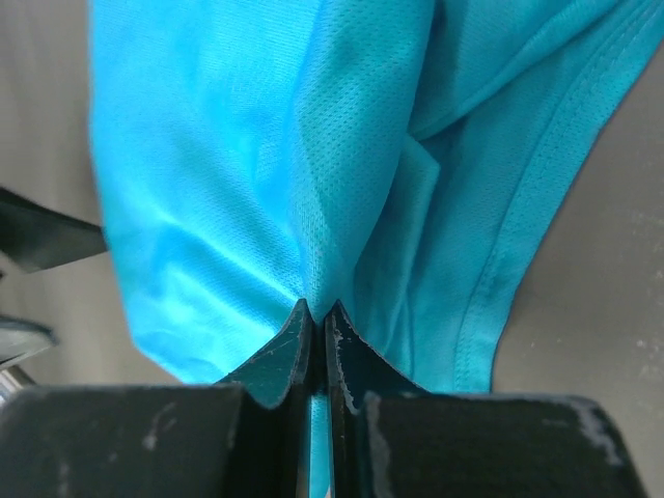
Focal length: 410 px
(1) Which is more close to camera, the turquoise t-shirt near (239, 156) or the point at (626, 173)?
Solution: the point at (626, 173)
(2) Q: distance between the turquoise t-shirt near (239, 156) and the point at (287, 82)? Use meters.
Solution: 0.038 meters
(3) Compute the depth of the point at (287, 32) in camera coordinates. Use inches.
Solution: 5.7 inches
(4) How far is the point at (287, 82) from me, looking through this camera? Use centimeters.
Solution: 15.0 centimeters
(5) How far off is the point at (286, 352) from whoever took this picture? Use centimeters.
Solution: 9.4 centimeters
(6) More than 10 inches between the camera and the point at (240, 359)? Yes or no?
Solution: no
